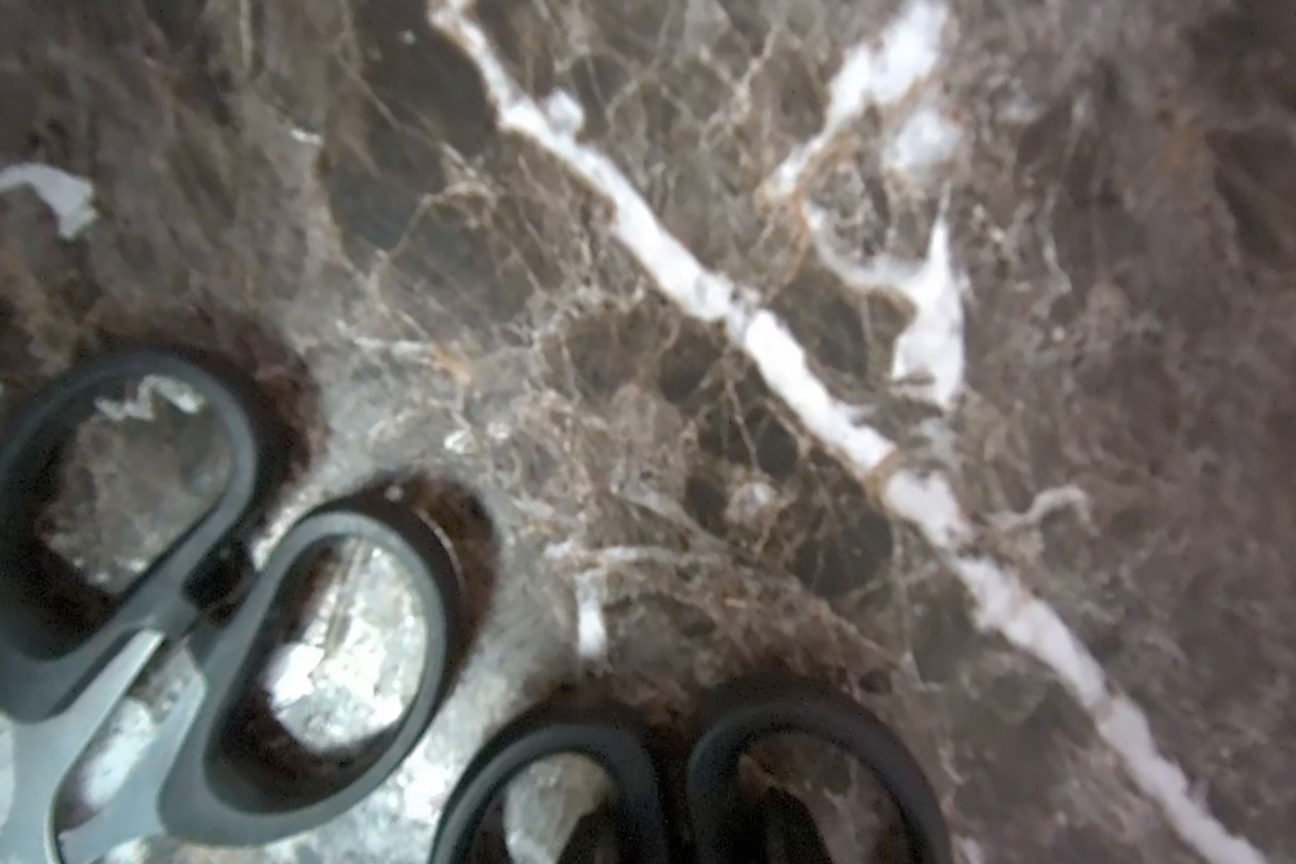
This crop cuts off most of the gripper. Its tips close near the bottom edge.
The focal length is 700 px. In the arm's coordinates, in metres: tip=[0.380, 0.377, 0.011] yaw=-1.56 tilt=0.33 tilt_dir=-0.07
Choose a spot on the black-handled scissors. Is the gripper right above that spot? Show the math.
Black-handled scissors: pixel (905, 832)
Where the gripper would land: (680, 850)
Offset right in the image ≈ 0.031 m
Offset up in the image ≈ 0.002 m
Image right, in the arm's axes = (cos(yaw), sin(yaw)) = (cos(-1.56), sin(-1.56)) = (0.011, -1.000)
Image up, in the arm's axes = (-sin(yaw), cos(yaw)) = (1.000, 0.011)
Move = offset right × image right + offset up × image up = 0.031 × (0.011, -1.000) + 0.002 × (1.000, 0.011) = (0.002, -0.031) m
Goal = tip + move = (0.380, 0.377) + (0.002, -0.031) = (0.382, 0.346) m
Length of the move = √(0.002² + (-0.031)²) = 0.031 m
Lined up (within 0.02 m)? 0.031 ≥ 0.02, so no
